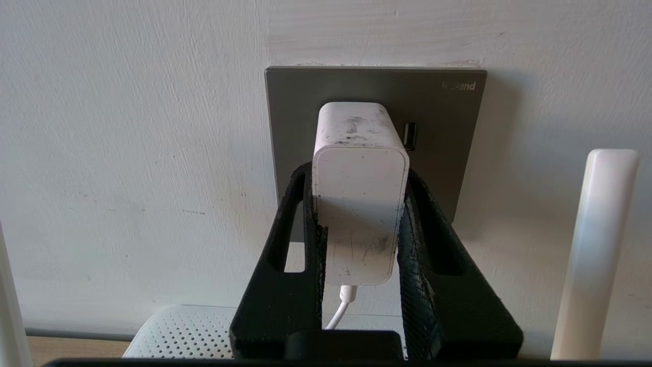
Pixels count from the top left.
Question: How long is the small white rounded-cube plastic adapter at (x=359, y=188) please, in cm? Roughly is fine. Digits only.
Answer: 7

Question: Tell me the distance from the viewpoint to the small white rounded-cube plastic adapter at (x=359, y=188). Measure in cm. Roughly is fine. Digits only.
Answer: 10

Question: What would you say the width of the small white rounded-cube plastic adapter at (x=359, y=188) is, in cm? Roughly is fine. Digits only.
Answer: 3

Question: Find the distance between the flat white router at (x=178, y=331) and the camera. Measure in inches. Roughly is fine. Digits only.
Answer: 8

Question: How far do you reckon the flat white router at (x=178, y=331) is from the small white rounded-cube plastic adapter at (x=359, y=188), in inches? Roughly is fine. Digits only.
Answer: 7

